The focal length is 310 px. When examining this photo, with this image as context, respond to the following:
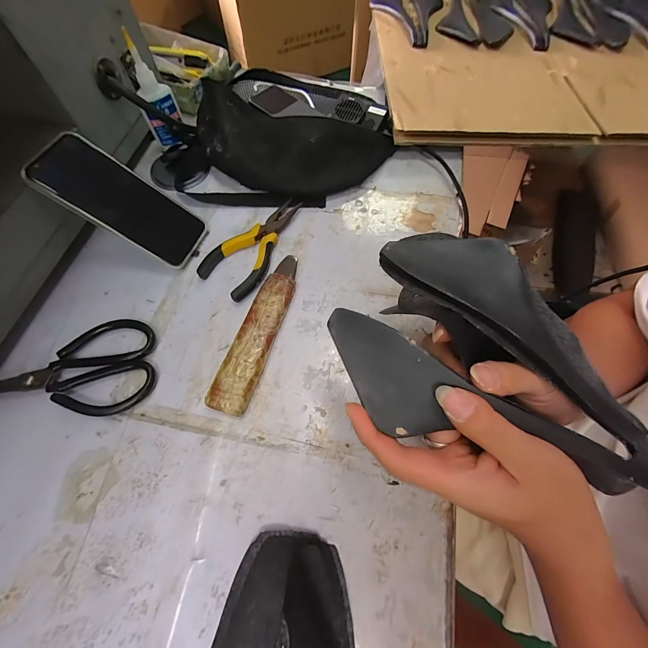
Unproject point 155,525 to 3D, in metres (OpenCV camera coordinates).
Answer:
(-0.145, 0.174, 0.266)

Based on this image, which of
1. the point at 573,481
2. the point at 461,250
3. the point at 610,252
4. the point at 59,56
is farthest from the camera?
the point at 610,252

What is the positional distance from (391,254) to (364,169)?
250mm

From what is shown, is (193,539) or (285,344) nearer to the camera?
(193,539)

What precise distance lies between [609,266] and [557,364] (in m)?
1.371

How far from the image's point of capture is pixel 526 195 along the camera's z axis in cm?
105.4

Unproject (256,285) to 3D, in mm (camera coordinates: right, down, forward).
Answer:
(-79, -45, 359)

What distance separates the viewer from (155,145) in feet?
1.492

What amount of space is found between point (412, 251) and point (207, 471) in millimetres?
264

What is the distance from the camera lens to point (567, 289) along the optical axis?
1.155 metres

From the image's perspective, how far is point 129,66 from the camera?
1.297 feet

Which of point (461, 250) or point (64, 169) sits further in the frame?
point (64, 169)

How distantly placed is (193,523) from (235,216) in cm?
34.8

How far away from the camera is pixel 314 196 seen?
0.413 metres

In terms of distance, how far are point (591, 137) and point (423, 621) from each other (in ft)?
2.013

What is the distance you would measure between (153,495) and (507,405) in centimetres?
30.0

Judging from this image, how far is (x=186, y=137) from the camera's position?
438 mm

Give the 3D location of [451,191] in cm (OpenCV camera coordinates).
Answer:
(17.7, -18.4, 42.8)

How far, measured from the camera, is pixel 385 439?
0.648ft

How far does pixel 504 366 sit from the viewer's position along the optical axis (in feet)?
0.686

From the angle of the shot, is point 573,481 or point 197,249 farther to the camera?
point 197,249

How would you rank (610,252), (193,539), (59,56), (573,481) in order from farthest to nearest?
(610,252) > (59,56) > (193,539) > (573,481)

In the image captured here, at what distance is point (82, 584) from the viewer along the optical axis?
0.814 feet
